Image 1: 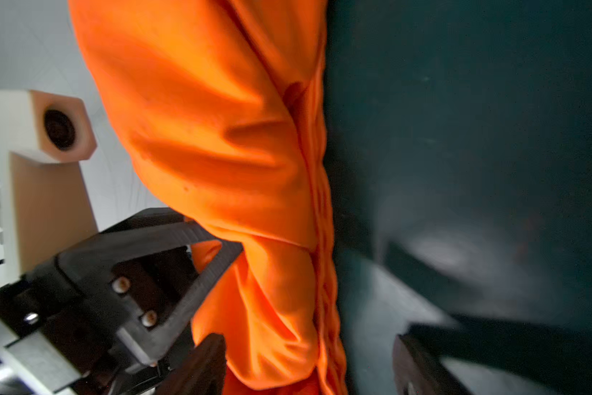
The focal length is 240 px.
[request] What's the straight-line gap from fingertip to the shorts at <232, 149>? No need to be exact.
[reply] about 8 centimeters
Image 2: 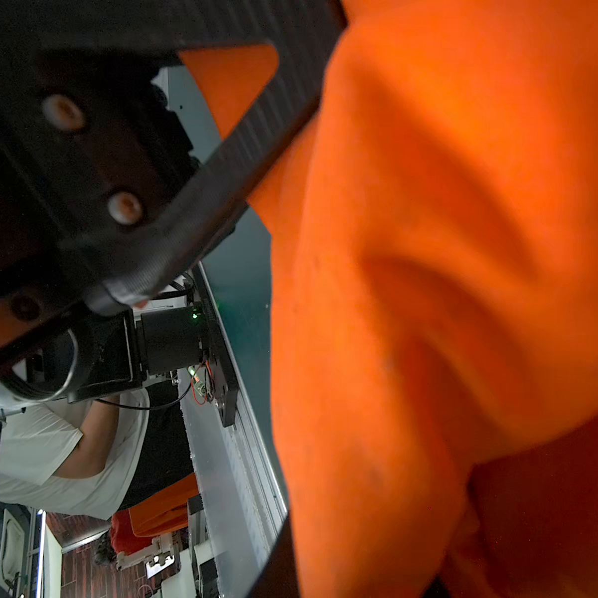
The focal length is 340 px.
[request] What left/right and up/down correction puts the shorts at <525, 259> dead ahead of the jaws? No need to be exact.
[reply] 3 centimeters to the right / 7 centimeters up
